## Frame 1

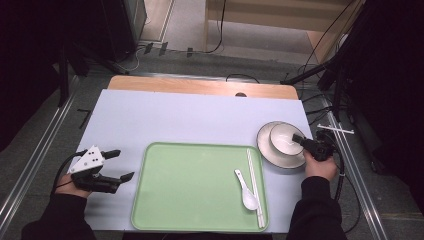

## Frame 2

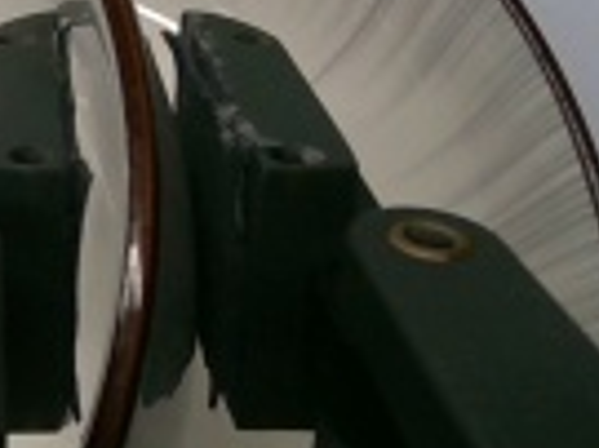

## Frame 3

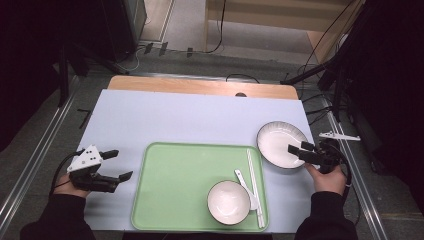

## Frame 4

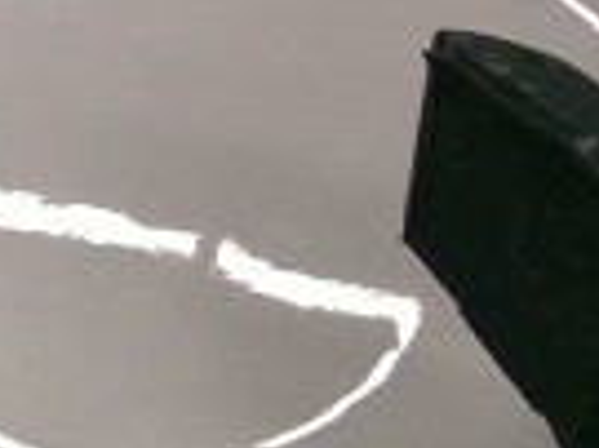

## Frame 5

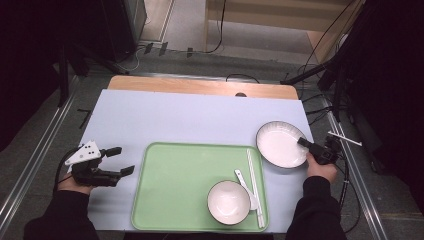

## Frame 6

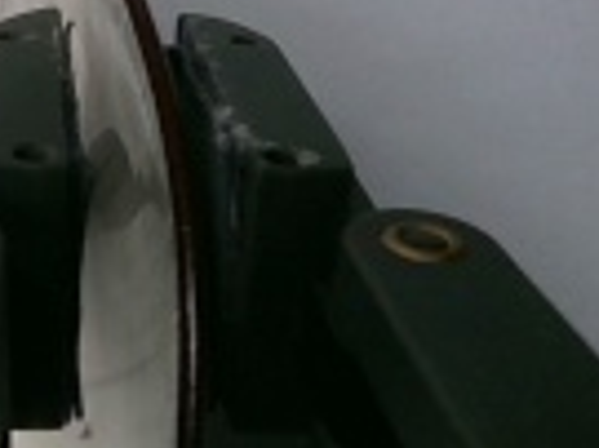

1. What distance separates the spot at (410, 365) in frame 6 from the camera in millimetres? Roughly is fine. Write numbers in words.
sixty-six millimetres
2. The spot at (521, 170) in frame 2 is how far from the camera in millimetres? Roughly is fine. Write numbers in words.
one hundred thirteen millimetres
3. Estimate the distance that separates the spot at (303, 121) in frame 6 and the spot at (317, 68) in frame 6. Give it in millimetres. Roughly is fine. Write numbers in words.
thirty millimetres
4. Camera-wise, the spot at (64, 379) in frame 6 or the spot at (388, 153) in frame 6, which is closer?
the spot at (64, 379) in frame 6
